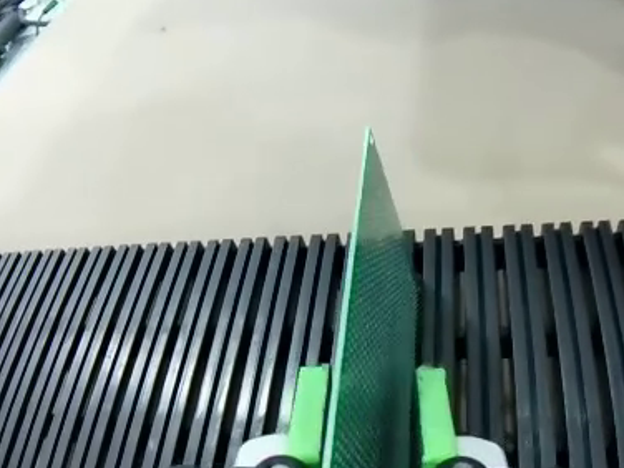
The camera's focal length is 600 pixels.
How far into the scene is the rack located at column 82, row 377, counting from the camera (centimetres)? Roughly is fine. 23 cm
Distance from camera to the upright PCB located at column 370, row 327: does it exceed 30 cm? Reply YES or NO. NO
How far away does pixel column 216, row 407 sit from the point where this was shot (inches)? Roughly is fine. 8 in
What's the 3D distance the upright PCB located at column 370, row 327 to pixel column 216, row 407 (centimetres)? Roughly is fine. 8 cm
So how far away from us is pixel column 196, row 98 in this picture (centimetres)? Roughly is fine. 39 cm
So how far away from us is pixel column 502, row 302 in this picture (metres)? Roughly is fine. 0.21 m
